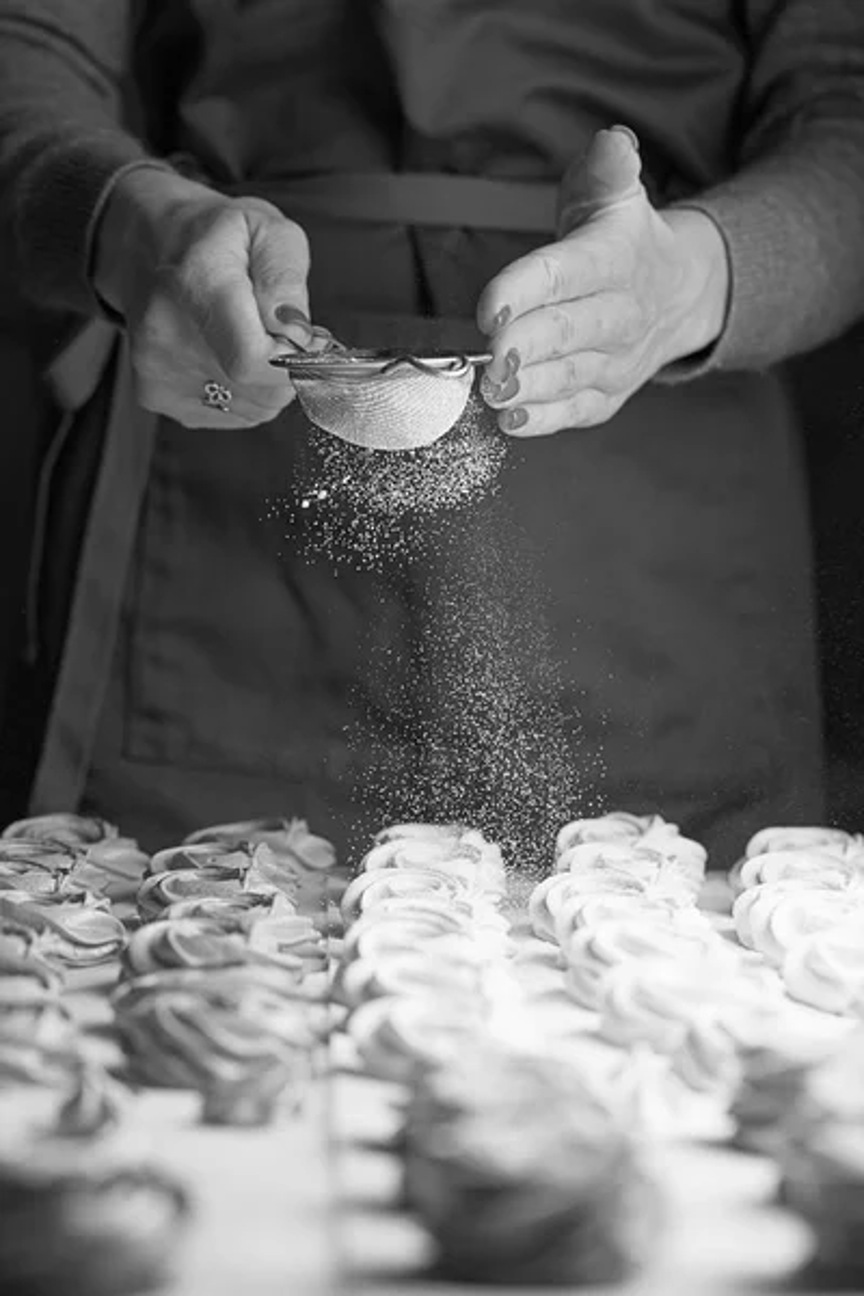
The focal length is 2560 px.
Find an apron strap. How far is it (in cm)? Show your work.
Location: (96, 599)
Opposite edges: (57, 806), (126, 344)
Span in pixels = √((126 - 57)² + (806 - 344)²) = 467 px
Real span ≈ 25.2 cm
Distance = focal length × real span / span in pixels = 2560 × 25.2 / 467 = 138.1 cm
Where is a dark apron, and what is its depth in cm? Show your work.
Location: (389, 651)
Opposite edges: (65, 644), (804, 605)
Span in pixels = √((804 - 65)² + (644 - 605)²) = 740 px
Real span ≈ 40.1 cm
Distance = focal length × real span / span in pixels = 2560 × 40.1 / 740 = 138.7 cm
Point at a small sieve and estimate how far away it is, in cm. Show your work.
Location: (383, 394)
Opposite edges: (271, 361), (467, 398)
Span in pixels = √((467 - 271)² + (398 - 361)²) = 199 px
Real span ≈ 9.3 cm
Distance = focal length × real span / span in pixels = 2560 × 9.3 / 199 = 119.6 cm
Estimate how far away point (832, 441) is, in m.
1.465
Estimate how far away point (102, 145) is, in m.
1.318
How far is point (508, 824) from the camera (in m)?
1.337
